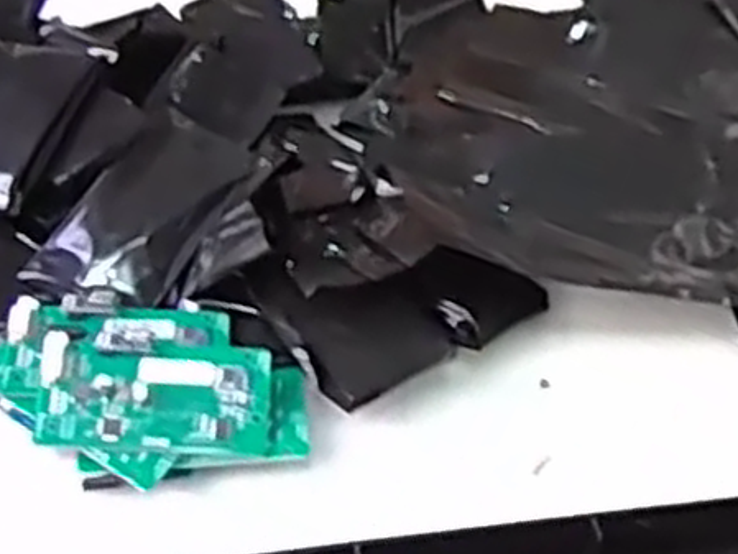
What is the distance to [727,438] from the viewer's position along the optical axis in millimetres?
503

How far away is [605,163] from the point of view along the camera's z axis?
0.560m

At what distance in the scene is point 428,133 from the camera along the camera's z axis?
562 millimetres

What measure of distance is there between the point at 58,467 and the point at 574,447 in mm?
214

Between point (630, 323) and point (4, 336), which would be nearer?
point (4, 336)

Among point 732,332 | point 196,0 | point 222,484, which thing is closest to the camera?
point 222,484

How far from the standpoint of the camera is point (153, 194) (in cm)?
52.4

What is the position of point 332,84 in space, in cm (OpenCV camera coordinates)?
(-2.0, -9.8, 61.4)

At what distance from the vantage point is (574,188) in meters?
0.552

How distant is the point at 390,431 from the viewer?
0.484 m

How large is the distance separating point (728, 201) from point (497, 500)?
0.181 m

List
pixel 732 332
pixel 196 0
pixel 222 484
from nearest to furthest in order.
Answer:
pixel 222 484, pixel 732 332, pixel 196 0

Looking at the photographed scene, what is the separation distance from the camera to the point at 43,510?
44.1cm

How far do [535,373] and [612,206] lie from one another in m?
0.091

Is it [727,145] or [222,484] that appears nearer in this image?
[222,484]

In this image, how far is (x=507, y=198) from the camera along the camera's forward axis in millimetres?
547

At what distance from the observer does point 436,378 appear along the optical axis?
500 mm

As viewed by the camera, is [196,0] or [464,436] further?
[196,0]

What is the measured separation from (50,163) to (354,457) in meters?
0.189

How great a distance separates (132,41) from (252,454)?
220 millimetres

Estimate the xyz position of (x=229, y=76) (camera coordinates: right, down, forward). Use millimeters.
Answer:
(-69, -97, 575)

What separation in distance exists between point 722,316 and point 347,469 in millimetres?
187

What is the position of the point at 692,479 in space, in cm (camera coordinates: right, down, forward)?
(13.3, 8.4, 48.9)
